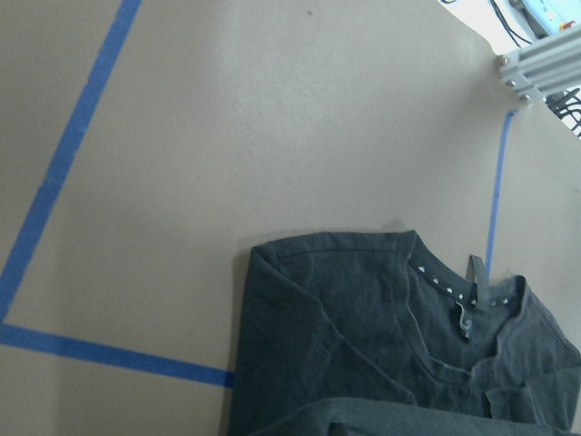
Operator: How much distance separates the camera from the surface at [61, 307]? A rough figure will do.
Robot: 23 centimetres.
Operator: From the camera, how far is the surface at [406, 326]? A rough figure will do.
Robot: 36 centimetres.
Operator: What's the distance from my viewpoint to the surface at [521, 406]? A rough figure will do.
Robot: 44 centimetres.
Operator: From where this photo was taken, how far away is the surface at [263, 322]? A rough figure will do.
Robot: 29 centimetres.
Operator: Say whether the surface at [536, 417] is located less than 90 centimetres from the camera that shot this.
Robot: Yes.
Operator: Guess how far the surface at [438, 74] is from the lens. A rough figure will do.
Robot: 43 centimetres.
